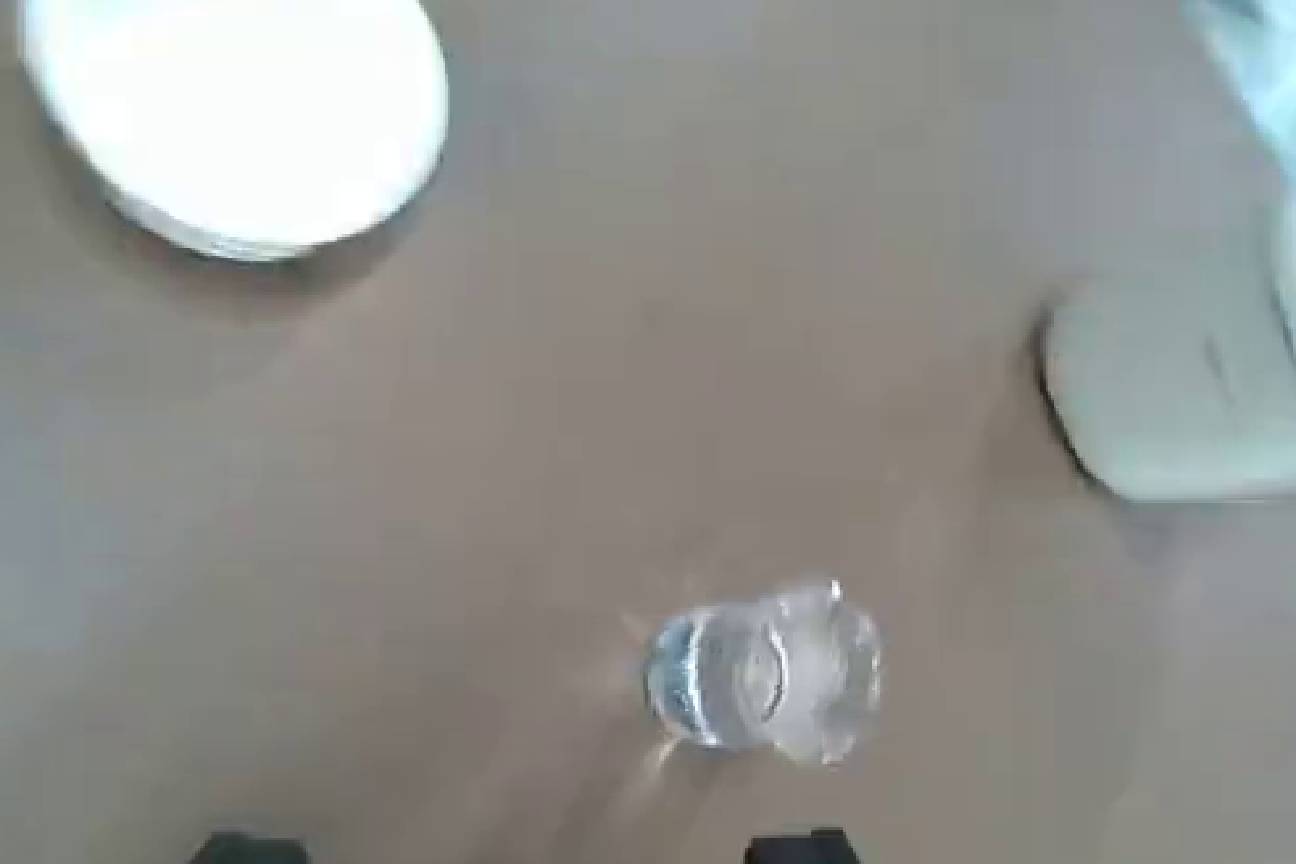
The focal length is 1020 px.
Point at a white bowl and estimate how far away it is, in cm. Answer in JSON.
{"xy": [235, 59], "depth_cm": 34.6}
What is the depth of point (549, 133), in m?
0.41
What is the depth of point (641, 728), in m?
0.39
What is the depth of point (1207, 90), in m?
0.64
